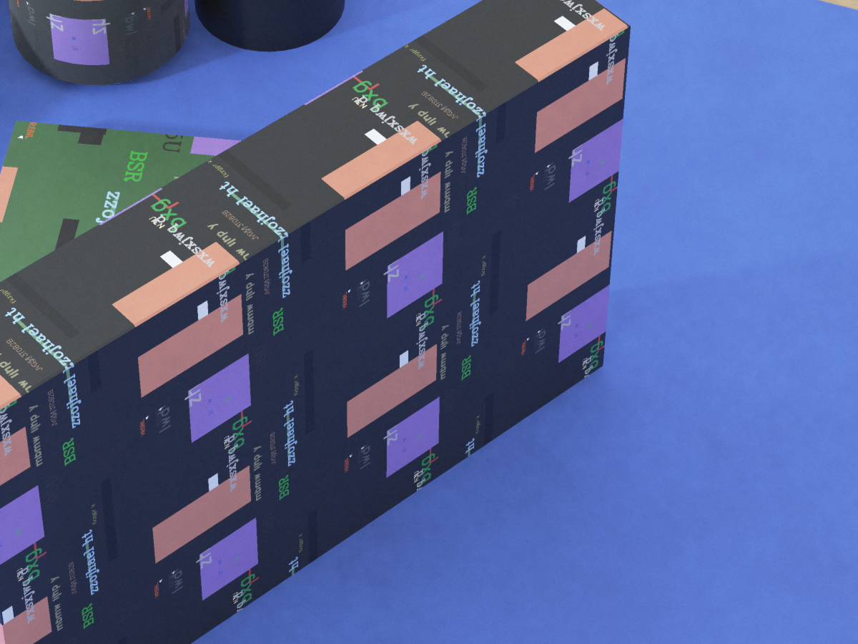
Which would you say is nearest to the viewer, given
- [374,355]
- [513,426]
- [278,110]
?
[374,355]

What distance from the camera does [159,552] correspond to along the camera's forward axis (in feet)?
4.01

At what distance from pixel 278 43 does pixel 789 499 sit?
36.7cm

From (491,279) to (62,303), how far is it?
0.716ft

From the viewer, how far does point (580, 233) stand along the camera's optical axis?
1305 mm

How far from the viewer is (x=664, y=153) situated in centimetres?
148.1

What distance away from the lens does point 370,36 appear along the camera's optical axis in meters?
1.53

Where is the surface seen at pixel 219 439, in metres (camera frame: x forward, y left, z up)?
(1.204, 0.082, -0.046)

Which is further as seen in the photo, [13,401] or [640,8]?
[640,8]

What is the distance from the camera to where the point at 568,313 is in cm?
133.7

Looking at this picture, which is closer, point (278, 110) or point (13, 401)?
point (13, 401)

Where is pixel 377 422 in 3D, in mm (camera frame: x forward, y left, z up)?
(1279, 22, -42)

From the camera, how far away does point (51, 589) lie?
118.3 centimetres

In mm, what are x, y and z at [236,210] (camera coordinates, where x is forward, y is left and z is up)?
(1162, 73, 42)

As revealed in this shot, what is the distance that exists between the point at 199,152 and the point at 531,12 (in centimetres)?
26.2

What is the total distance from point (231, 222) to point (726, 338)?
0.32 m

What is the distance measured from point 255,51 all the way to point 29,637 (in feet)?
1.40

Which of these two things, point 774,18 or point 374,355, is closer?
point 374,355

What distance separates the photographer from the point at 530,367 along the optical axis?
4.403ft

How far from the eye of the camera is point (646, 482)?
1.34 m

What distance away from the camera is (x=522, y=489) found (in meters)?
1.34

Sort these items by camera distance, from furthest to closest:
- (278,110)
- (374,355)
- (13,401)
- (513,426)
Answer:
(278,110)
(513,426)
(374,355)
(13,401)

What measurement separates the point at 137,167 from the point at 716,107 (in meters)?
0.29
